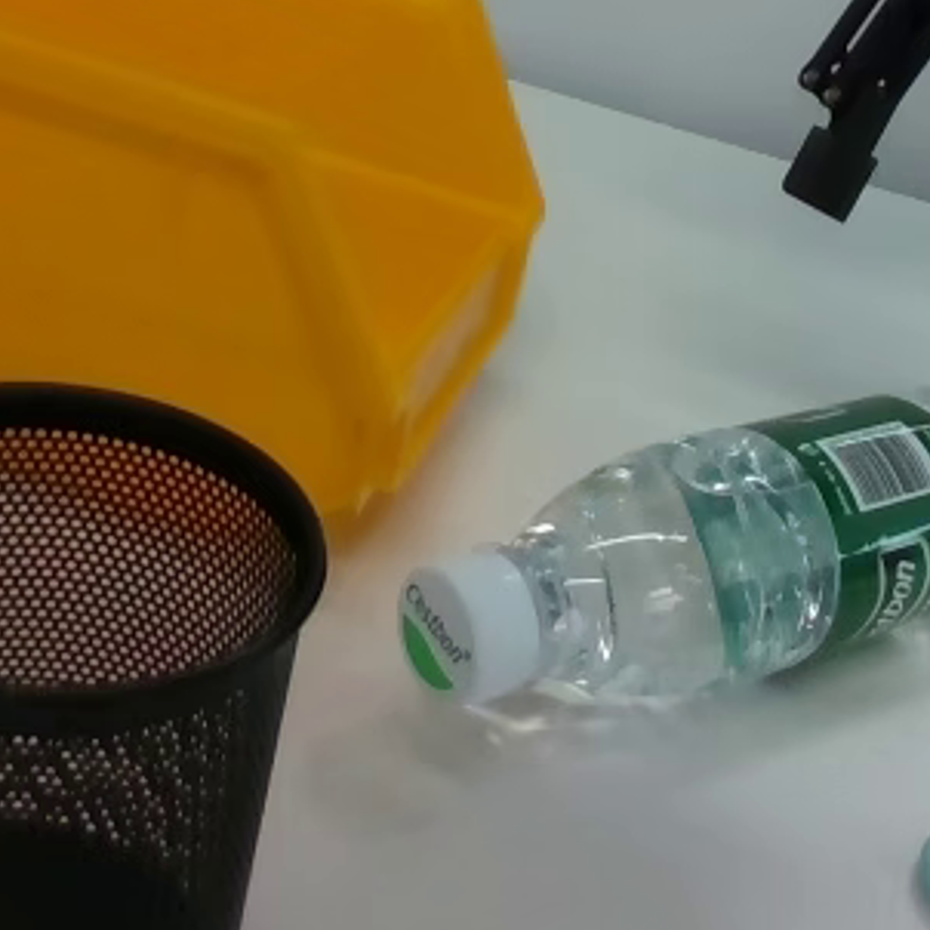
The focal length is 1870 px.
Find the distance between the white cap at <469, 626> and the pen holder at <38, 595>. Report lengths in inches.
3.8 inches
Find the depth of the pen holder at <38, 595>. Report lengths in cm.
32.5 centimeters
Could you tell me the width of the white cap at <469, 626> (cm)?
3.0 centimeters
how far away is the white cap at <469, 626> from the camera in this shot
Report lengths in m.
0.389 meters
